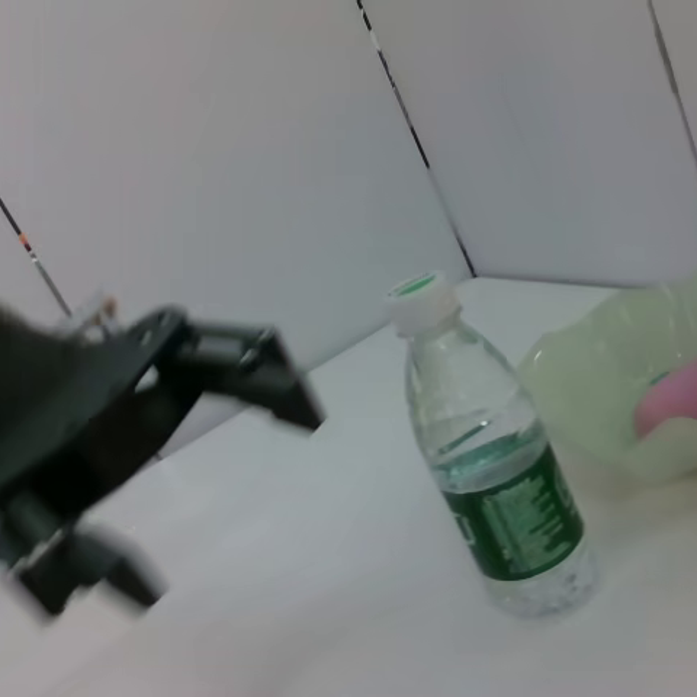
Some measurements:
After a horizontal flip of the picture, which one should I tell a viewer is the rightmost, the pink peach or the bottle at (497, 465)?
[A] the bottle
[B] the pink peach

[A]

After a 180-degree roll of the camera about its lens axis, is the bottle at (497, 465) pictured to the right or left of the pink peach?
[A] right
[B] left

[A]

